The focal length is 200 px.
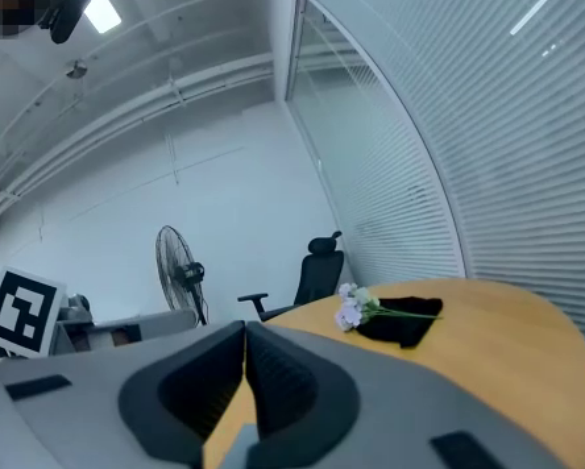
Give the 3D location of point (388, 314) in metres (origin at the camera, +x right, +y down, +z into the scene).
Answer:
(0.290, 0.235, 0.569)

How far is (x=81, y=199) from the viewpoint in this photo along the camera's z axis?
1600mm

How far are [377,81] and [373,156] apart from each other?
14.61 inches

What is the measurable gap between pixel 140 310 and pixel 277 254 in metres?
1.60

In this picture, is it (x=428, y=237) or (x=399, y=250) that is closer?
(x=428, y=237)

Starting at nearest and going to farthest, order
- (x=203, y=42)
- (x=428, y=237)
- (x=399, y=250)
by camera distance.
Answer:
(x=428, y=237) → (x=399, y=250) → (x=203, y=42)

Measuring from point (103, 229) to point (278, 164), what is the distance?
2.15 metres

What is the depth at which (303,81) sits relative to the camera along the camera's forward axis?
1.34 m

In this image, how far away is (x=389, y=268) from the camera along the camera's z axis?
1.18m

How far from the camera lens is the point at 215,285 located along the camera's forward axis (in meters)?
1.79

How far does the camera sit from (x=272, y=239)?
187.2 cm

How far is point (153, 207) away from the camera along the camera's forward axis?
1.75 m

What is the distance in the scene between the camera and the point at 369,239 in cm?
132.5

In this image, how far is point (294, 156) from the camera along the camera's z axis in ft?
6.40

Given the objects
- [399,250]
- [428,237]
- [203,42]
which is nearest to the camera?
[428,237]

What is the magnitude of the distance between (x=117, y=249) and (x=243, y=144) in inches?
72.25

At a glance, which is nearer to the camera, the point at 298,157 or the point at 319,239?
the point at 319,239

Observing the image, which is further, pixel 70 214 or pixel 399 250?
pixel 70 214

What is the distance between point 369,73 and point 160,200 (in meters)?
2.07

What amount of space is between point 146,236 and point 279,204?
1441 mm

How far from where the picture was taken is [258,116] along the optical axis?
77.52 inches

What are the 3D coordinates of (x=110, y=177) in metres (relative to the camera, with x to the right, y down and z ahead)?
(-2.150, -0.685, 1.688)

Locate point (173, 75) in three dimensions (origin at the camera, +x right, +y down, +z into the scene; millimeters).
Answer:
(-1292, -1862, 1621)
